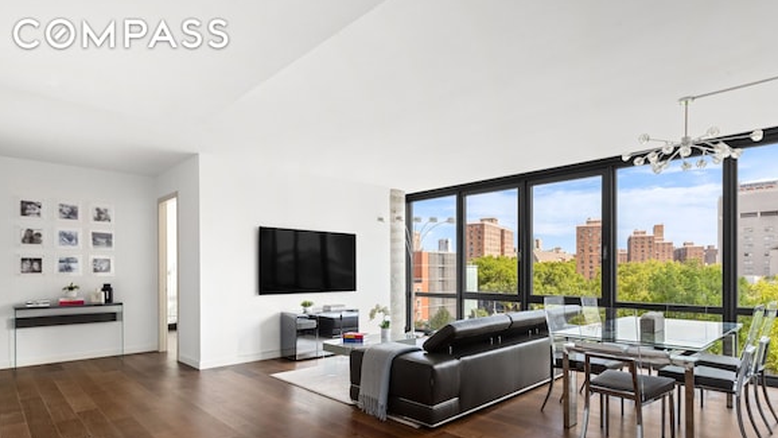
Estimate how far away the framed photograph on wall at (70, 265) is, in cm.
584.8
